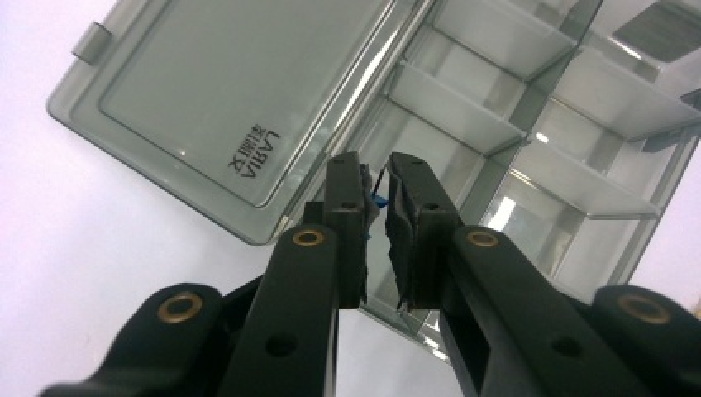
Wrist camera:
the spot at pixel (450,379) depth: 18.2 cm
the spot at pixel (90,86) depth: 18.7 cm
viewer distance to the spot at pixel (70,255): 18.1 cm
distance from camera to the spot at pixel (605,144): 19.5 cm
